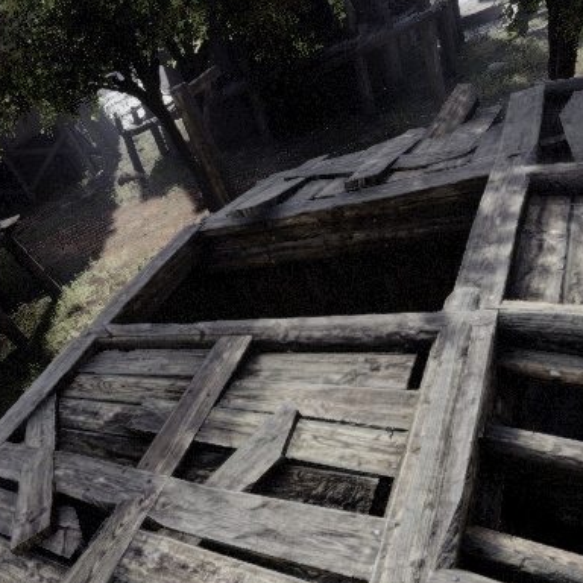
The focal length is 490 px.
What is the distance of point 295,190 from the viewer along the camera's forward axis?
7.73 m

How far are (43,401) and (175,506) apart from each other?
2.80 metres

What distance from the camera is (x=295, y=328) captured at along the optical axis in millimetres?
4590

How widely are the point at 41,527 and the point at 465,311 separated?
3.78 m

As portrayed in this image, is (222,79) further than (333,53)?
Yes

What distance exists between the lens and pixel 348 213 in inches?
256

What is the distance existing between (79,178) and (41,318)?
16.1 m

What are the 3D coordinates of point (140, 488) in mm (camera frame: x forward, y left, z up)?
(3598, 1206, -1570)

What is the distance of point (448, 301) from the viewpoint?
13.9 ft

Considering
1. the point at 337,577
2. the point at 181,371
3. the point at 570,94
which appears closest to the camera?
the point at 337,577

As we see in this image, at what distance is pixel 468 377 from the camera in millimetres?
3451

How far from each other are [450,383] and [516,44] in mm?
21525

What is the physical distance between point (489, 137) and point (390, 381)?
13.5 feet

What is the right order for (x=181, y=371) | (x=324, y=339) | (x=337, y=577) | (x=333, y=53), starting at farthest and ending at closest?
(x=333, y=53) > (x=181, y=371) > (x=324, y=339) > (x=337, y=577)

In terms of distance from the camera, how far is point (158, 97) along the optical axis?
51.2 feet

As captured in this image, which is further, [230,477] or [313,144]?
[313,144]

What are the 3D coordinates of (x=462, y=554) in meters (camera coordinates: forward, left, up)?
(2.69, -0.98, -1.52)

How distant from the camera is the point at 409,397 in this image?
143 inches

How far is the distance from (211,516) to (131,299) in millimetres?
4026

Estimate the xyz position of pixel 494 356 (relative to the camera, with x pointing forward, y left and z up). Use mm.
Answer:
(3725, -1493, -507)

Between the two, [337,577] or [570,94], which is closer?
[337,577]

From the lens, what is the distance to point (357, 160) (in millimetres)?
8430

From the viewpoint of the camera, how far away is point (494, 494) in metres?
3.20
